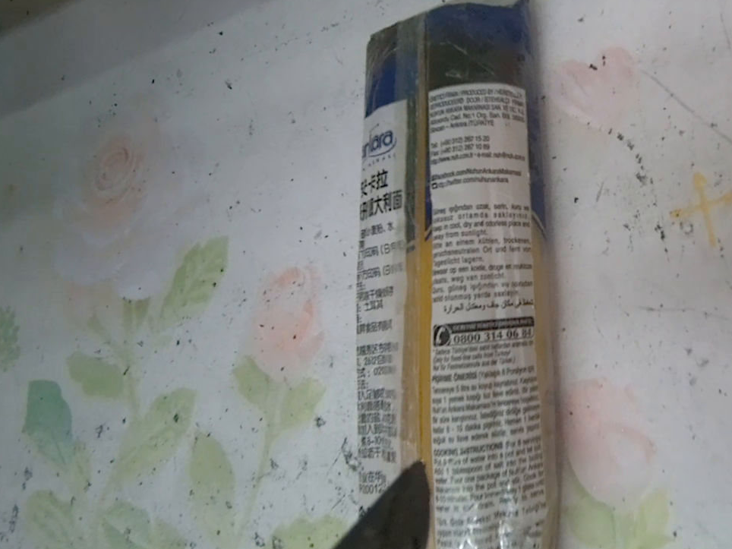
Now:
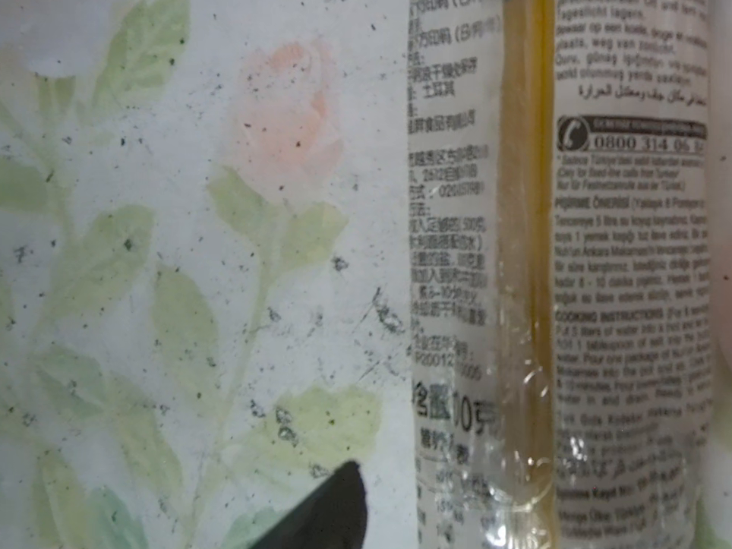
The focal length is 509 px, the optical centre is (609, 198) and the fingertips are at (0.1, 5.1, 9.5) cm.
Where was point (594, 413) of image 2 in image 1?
[459, 517]
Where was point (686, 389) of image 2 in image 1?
[521, 496]
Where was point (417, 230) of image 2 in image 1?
[360, 398]
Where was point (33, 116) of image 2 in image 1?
[118, 328]
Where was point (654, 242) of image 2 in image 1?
[495, 398]
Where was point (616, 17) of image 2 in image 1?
[465, 262]
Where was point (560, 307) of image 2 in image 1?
[436, 446]
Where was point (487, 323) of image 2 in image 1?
[396, 460]
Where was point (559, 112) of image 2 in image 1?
[434, 322]
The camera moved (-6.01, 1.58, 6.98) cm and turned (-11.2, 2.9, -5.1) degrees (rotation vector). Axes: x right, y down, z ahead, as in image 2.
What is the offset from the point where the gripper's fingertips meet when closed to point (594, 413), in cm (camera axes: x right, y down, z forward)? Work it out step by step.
Same point in image 1: (459, 517)
Lens distortion: small
Corrected for the turn = (459, 517) rotated by (11.2, -2.9, 5.1) degrees = (424, 382)
Shift in x = 424 − 594 = -170 px
Pixels from centre = 424 − 609 = -185 px
Depth = (focal length × move right − pixels from centre × move ahead) / shift = (509 × (-6.01) − (-185) × 6.98) / (-170) = (-3059.09 − (-1291.3)) / (-170) = -1767.79 / (-170) = 10.4 cm
Right of the camera ≈ -0.3 cm
Down from the camera ≈ 4.1 cm
Offset = (right, down, depth) − fingertips = (-0.3, 4.1, 10.4) − (0.1, 5.1, 9.5) = (-0.4, -1.0, 0.9) cm
Would closing now pinch that exact spot? maybe
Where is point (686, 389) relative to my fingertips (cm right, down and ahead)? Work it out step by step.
Same point in image 1: (521, 496)
Lens distortion: small
Corrected for the turn = (521, 496) rotated by (11.2, -2.9, 5.1) degrees = (483, 368)
Shift in x = 483 − 686 = -203 px
Pixels from centre = 483 − 609 = -126 px
Depth = (focal length × move right − pixels from centre × move ahead) / shift = (509 × (-6.01) − (-126) × 6.98) / (-203) = (-3059.09 − (-879.48)) / (-203) = -2179.61 / (-203) = 10.7 cm
Right of the camera ≈ 1.6 cm
Down from the camera ≈ 3.7 cm
Offset = (right, down, depth) − fingertips = (1.6, 3.7, 10.7) − (0.1, 5.1, 9.5) = (1.5, -1.4, 1.2) cm
Would closing now pinch that exact spot? no
